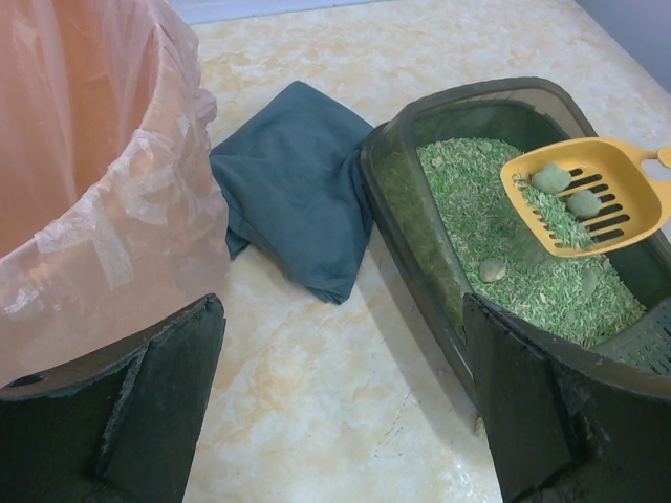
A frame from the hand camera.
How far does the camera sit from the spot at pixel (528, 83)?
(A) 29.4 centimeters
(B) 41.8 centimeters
(B)
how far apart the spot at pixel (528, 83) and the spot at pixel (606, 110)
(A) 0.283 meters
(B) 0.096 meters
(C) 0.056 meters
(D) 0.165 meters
(A)
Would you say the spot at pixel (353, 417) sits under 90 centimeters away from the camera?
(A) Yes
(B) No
(A)
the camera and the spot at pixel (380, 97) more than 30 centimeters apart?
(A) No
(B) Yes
(B)
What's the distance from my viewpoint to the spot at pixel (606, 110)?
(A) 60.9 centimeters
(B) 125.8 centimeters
(A)
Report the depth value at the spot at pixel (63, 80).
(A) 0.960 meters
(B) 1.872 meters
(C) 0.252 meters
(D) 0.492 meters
(C)
